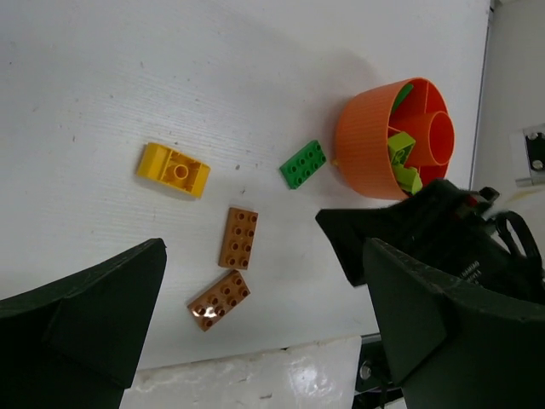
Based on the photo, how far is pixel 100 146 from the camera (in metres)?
0.28

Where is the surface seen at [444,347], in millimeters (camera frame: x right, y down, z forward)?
(40, 33, 78)

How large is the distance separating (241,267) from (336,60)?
296mm

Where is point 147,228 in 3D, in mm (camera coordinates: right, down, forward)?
(-117, 18, 305)

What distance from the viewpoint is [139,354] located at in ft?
0.41

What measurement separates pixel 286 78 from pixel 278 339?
31.3 cm

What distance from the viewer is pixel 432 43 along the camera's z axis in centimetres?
57.9

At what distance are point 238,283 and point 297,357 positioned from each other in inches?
5.76

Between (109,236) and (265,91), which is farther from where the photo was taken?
(265,91)

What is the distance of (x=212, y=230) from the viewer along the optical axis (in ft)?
1.13

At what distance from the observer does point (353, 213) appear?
270mm

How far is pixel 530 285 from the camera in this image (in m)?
0.21

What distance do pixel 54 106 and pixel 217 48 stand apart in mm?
161

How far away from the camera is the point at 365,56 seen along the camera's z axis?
47.3 cm

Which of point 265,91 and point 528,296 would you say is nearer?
point 528,296

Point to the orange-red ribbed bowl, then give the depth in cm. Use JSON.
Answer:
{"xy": [362, 145], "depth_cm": 38.4}

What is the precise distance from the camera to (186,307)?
33.2cm

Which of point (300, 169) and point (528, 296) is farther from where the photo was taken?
point (300, 169)
